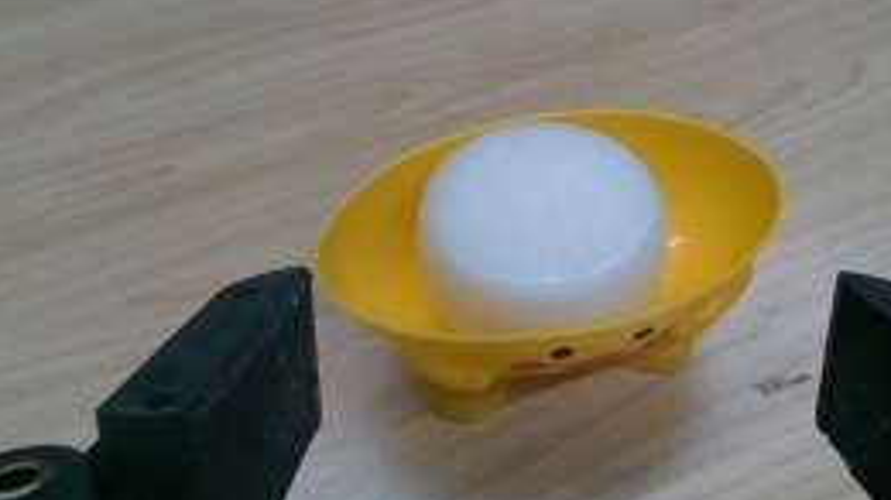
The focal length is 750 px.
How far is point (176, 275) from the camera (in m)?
0.26
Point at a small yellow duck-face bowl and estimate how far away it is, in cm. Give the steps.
Location: (717, 176)
Edges: (343, 308), (781, 195)
Span in the image = √((781 − 343)² + (308 − 195)²) = 452 px
Real span ≈ 12.3 cm
Distance from the camera = focal length × real span / span in the image = 750 × 12.3 / 452 = 20.4 cm
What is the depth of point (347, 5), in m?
0.35
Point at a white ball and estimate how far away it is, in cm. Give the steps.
Location: (543, 224)
Edges: (419, 229), (663, 229)
Span in the image = 663 − 419 = 244 px
Real span ≈ 6.2 cm
Distance from the camera = focal length × real span / span in the image = 750 × 6.2 / 244 = 19.1 cm
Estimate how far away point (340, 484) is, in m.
0.21
